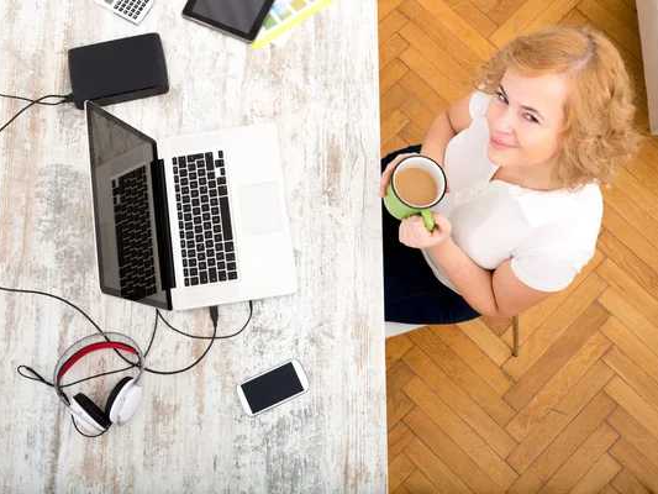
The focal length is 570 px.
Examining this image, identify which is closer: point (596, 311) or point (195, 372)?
point (195, 372)

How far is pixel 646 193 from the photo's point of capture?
204cm

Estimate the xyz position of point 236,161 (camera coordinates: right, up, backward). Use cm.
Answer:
(-20, 18, -124)

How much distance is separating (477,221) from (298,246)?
383 millimetres

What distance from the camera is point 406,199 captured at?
43.1 inches

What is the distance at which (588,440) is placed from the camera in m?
1.89

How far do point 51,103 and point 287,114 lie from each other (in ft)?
1.70

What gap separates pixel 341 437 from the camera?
3.74ft

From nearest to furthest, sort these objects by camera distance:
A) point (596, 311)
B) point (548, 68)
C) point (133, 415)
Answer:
1. point (548, 68)
2. point (133, 415)
3. point (596, 311)

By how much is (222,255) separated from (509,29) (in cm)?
159

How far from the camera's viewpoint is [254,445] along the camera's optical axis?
1141mm

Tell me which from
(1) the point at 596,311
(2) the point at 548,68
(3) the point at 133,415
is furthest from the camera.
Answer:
(1) the point at 596,311

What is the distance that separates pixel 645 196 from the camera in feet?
6.69

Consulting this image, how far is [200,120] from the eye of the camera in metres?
1.27

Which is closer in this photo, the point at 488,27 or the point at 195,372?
the point at 195,372

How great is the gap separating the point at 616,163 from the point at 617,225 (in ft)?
3.50

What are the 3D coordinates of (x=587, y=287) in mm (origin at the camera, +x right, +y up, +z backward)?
(906, -141, -1990)

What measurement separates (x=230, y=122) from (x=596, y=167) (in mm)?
755

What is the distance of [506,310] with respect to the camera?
4.01 feet

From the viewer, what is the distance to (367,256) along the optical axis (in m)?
1.21

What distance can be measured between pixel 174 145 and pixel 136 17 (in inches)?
12.2

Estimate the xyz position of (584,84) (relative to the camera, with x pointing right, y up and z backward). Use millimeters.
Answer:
(442, 281, -980)

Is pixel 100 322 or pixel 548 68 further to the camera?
pixel 100 322
